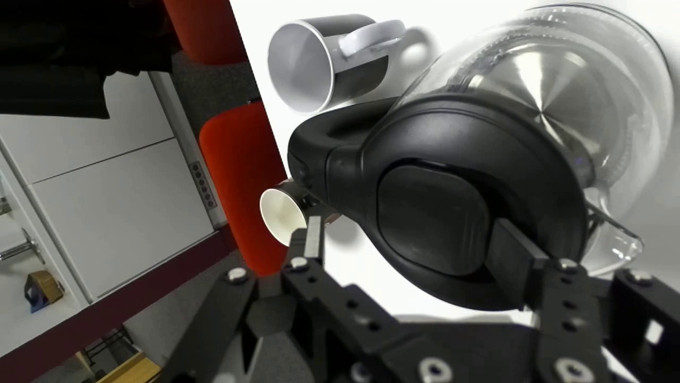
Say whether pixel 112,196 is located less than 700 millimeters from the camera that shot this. No.
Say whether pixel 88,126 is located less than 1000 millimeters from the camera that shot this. No.
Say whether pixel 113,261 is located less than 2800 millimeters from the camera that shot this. Yes.
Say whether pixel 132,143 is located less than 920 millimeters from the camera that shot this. No.
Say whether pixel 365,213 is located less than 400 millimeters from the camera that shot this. Yes.
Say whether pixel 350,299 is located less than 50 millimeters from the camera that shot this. No.
